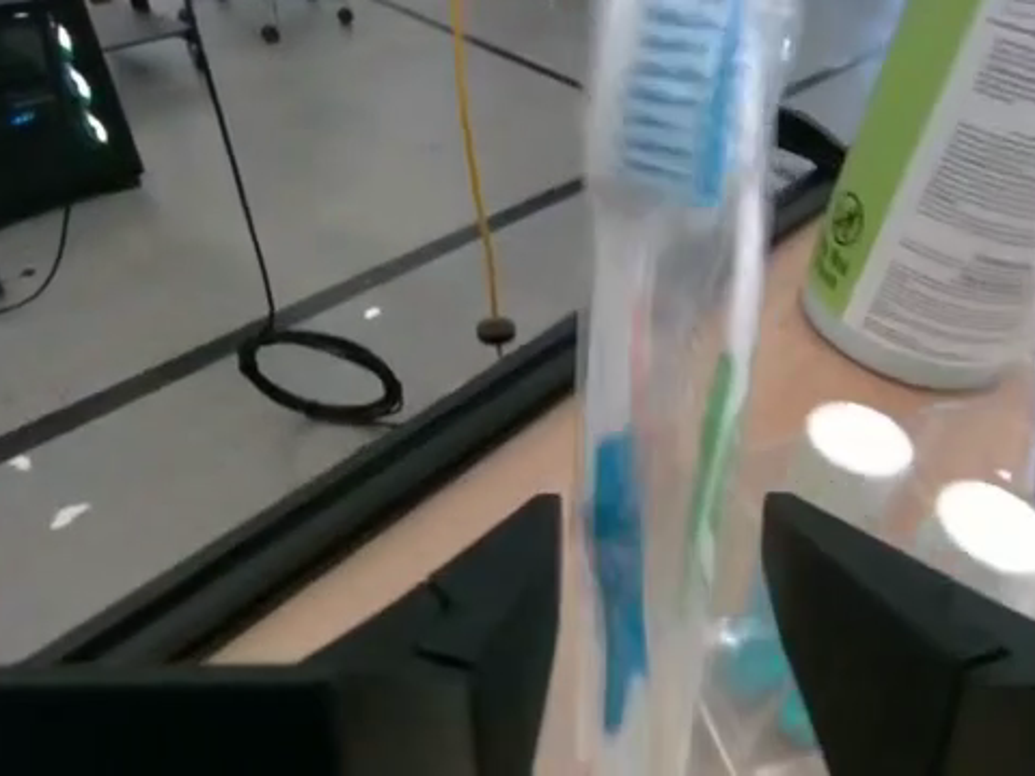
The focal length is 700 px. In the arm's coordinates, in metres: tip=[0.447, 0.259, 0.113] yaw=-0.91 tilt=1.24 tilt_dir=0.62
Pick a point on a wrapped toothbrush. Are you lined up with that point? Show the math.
Wrapped toothbrush: pixel (667, 324)
Going straight down, the gripper lands at: (635, 613)
Error right in the picture ≈ 0.001 m
Error up in the picture ≈ 0.029 m
Picture right, in the arm's axes = (cos(yaw), sin(yaw)) = (cos(-0.91), sin(-0.91)) = (0.614, -0.790)
Picture up, in the arm's axes = (-sin(yaw), cos(yaw)) = (0.790, 0.614)
Move = error right × picture right + error up × picture up = 0.001 × (0.614, -0.790) + 0.029 × (0.790, 0.614) = (0.024, 0.017) m
New position = tip + move = (0.447, 0.259) + (0.024, 0.017) = (0.471, 0.276) m
Length of the move = √(0.024² + 0.017²) = 0.029 m
Lined up (within 0.02 m)? 0.029 ≥ 0.02, so no
